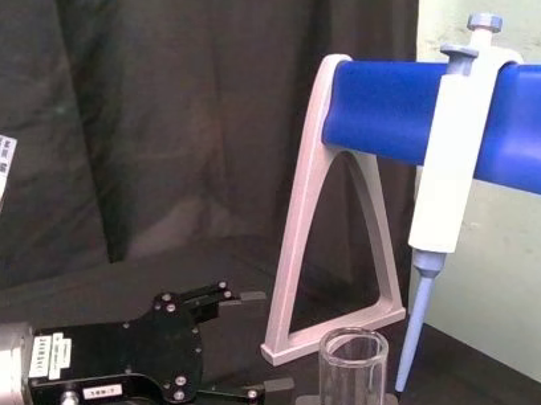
Q1. point [508, 11] or point [487, 257] nearer to camera
[a] point [508, 11]
[b] point [487, 257]
A1. [a]

Q2. What's the distance between point [236, 127] and point [508, 11]?
[a] 8.4 inches
[b] 4.5 inches
[c] 15.8 inches
A2. [c]

Q3. Which of the two, point [236, 127] or point [275, 336], is further from the camera?
[a] point [236, 127]
[b] point [275, 336]
A3. [a]

Q4. Need the closer of point [535, 189] and point [143, 336] to the camera.
[a] point [535, 189]
[b] point [143, 336]
A4. [a]

Q5. distance camera point [105, 401]
[a] 11.9 inches
[b] 7.0 inches
[c] 2.4 inches
[d] 4.1 inches
A5. [a]

Q6. Can you estimate how far point [535, 189] is from point [275, 336]?
[a] 11.1 inches
[b] 4.1 inches
[c] 18.4 inches
[d] 6.7 inches
A6. [a]

